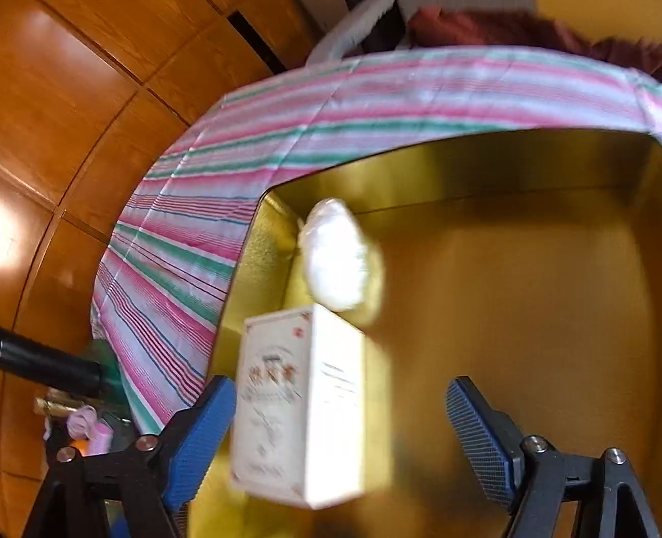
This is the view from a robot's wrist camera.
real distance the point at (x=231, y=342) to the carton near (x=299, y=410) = 7 centimeters.
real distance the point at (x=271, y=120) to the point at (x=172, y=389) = 35 centimeters.
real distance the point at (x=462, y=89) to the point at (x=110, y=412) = 58 centimeters.
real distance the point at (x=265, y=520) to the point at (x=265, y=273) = 17 centimeters.
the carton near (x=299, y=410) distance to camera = 12 centimeters.
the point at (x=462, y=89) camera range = 23 centimeters.
